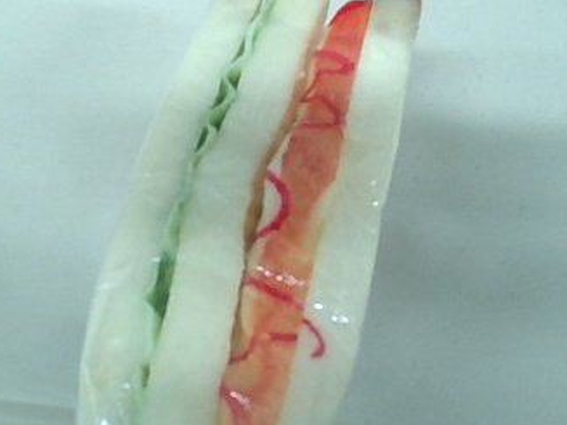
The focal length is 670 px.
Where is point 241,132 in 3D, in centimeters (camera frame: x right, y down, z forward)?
(-0.8, -1.5, 12.4)

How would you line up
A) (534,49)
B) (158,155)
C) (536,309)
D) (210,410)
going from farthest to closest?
(536,309)
(534,49)
(158,155)
(210,410)

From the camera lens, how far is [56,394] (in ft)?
0.893

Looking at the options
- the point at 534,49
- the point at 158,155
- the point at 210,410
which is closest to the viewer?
the point at 210,410

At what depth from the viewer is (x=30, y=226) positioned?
0.251 m

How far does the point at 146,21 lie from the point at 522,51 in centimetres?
12.7

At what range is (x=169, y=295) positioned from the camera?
11.0 centimetres

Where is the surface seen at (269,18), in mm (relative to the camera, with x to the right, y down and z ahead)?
(-3, -41, 142)

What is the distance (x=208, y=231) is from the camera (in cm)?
11.4

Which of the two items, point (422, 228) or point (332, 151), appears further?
point (422, 228)

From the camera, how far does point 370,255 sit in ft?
0.372

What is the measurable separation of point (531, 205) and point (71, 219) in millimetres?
169

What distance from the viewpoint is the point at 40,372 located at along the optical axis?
26.9 cm

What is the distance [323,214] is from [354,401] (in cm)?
17.4

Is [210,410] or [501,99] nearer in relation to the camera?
[210,410]

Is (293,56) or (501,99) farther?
(501,99)

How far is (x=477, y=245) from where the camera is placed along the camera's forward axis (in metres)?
0.250

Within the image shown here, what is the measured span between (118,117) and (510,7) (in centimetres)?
13.8

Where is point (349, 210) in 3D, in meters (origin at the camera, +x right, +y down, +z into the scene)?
(0.011, 0.000, 0.116)

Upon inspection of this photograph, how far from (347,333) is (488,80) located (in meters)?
0.151

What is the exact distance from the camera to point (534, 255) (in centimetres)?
25.1

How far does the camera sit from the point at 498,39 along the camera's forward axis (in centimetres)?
22.8
